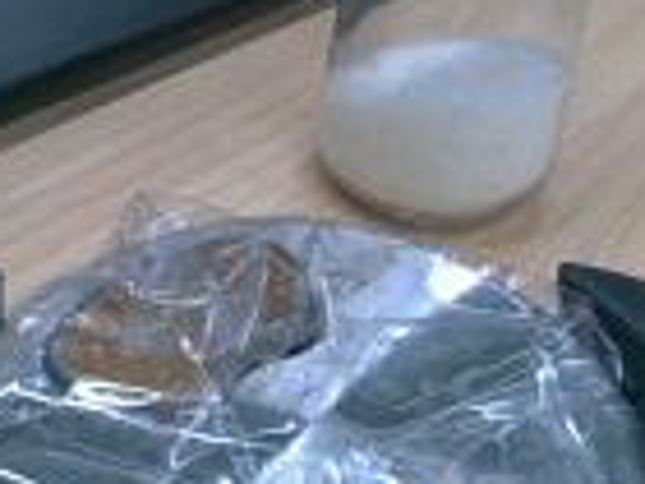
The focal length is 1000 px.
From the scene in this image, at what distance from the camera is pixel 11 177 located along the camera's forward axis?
1.001 feet

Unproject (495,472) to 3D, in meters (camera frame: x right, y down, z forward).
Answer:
(0.013, 0.018, 0.080)

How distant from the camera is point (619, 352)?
0.093 meters

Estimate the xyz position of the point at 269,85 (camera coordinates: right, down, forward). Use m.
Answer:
(-0.020, -0.056, 0.361)

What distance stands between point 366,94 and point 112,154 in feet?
0.279

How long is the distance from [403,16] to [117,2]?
139 millimetres

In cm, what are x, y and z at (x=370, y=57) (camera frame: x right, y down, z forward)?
(1.2, -5.1, 28.6)

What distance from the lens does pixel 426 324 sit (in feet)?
0.304

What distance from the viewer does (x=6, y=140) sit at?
31.9 centimetres

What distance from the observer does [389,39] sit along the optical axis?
28.0cm

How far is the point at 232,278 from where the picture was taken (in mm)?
95

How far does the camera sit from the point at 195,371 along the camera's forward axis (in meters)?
0.084

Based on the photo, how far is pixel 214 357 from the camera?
8.5 centimetres

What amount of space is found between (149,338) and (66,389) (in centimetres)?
1.0

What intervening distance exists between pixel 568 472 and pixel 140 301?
1.55 inches

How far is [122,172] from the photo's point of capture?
1.026 feet

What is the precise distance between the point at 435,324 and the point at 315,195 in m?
0.224
